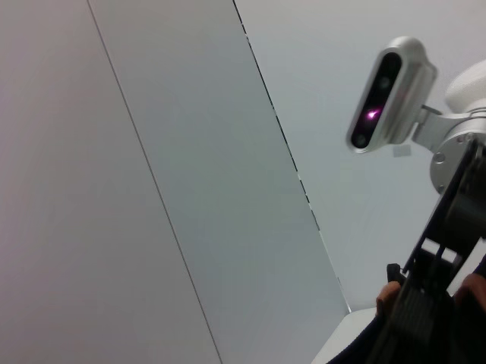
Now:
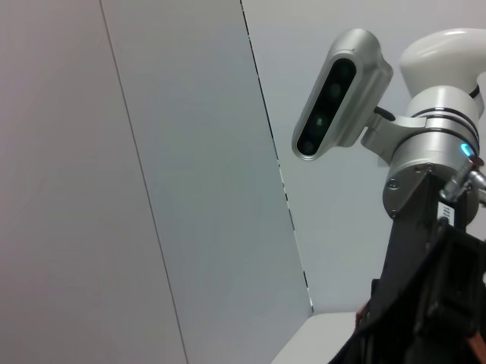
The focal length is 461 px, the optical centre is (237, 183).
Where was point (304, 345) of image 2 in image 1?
[343, 343]
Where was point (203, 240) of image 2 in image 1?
[225, 250]
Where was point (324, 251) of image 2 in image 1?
[352, 247]
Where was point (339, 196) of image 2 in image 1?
[359, 191]
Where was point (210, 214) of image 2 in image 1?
[230, 223]
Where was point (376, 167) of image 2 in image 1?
[392, 157]
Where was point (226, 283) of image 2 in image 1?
[254, 289]
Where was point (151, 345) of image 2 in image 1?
[184, 355]
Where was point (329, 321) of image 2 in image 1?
[366, 317]
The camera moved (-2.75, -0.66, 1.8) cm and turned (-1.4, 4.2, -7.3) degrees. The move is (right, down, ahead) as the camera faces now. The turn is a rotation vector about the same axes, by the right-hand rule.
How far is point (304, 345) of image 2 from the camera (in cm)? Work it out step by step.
Same point in image 1: (343, 343)
Lens distortion: small
With the camera's turn undone = (343, 343) rotated by (1.4, -4.2, 7.3) degrees = (287, 338)
Disparity in x = 287 - 304 = -17 px
Pixels from centre = 287 - 237 = 50 px
Depth = (focal length · move right - pixels from centre · move ahead) / disparity = (461 · (-2.75) - 50 · 1.8) / (-17) = (-1267.75 - 90) / (-17) = -1357.75 / (-17) = 79.9 cm
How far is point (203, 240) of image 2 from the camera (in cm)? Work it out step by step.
Same point in image 1: (225, 250)
Lens distortion: small
With the camera's turn undone = (225, 250) rotated by (1.4, -4.2, 7.3) degrees = (184, 235)
Disparity in x = 184 - 203 = -19 px
Pixels from centre = 184 - 237 = -53 px
Depth = (focal length · move right - pixels from centre · move ahead) / disparity = (461 · (-2.75) - (-53) · 1.8) / (-19) = (-1267.75 - (-95.4)) / (-19) = -1172.35 / (-19) = 61.7 cm
